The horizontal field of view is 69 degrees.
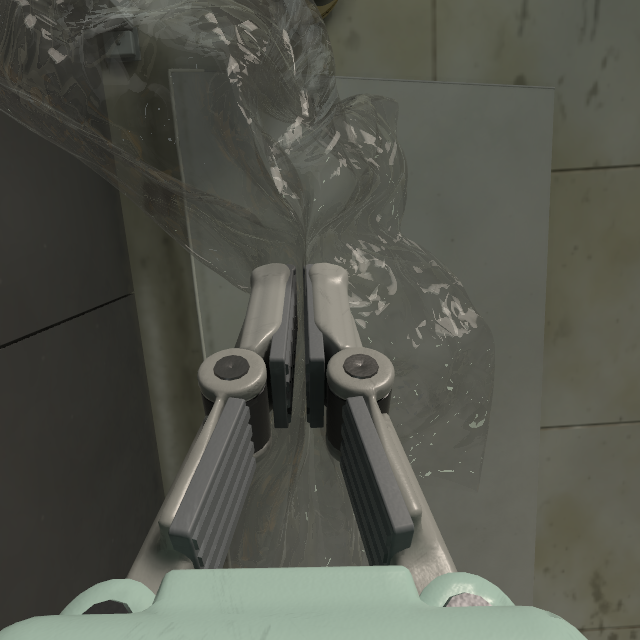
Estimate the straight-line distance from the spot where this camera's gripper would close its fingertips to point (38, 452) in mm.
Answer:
635

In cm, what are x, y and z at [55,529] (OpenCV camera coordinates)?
(-36.9, 29.3, 64.8)

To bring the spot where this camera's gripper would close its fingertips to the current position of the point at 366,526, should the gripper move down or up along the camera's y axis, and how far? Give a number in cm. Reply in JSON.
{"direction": "down", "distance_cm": 3.8}

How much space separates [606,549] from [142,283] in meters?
1.338

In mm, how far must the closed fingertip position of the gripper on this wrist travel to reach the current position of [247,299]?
927

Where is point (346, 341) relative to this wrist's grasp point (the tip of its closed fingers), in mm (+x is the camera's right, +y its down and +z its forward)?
(12, 4, -26)

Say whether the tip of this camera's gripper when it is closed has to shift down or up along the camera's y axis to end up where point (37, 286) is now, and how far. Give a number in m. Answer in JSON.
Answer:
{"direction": "up", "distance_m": 0.047}

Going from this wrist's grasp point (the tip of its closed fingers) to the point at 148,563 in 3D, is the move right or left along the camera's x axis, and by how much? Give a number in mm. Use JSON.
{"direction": "left", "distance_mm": 22}

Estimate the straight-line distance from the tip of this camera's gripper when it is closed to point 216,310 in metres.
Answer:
0.945

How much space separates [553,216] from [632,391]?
0.472 metres

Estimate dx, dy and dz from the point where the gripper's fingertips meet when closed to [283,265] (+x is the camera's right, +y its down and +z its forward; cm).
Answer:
(-0.5, -1.7, 0.1)

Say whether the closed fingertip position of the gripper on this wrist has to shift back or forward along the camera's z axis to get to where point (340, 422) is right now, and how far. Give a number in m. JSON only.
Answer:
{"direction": "back", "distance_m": 0.032}

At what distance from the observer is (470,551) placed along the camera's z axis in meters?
1.197

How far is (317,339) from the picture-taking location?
11.1cm

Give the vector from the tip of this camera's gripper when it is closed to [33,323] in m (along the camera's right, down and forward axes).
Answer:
(-0.382, 0.004, 0.492)

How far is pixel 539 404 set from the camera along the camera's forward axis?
111.4 cm

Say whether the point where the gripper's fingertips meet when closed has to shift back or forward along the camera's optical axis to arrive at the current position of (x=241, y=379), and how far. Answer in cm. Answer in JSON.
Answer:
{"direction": "back", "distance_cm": 3.8}

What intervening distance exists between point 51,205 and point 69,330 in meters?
0.189

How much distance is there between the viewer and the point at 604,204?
1.019 m

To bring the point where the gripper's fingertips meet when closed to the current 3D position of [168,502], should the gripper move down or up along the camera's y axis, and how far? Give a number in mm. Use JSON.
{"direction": "down", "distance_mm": 29}
